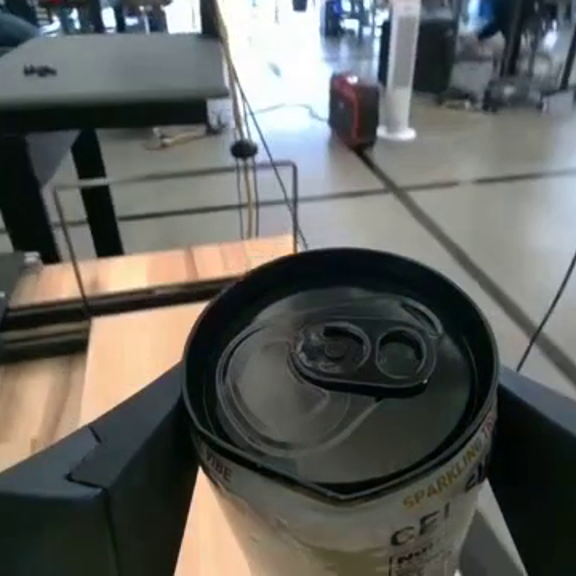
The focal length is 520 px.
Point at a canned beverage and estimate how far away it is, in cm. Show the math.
Location: (340, 392)
Edge pixels: (189, 412), (495, 412)
Apparent span = 495 - 189 = 306 px
Real span ≈ 5.0 cm
Distance = focal length × real span / apparent span = 520 × 5.0 / 306 = 8.5 cm
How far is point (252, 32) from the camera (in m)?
5.018
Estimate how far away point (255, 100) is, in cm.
424.4
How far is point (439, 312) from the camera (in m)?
0.099
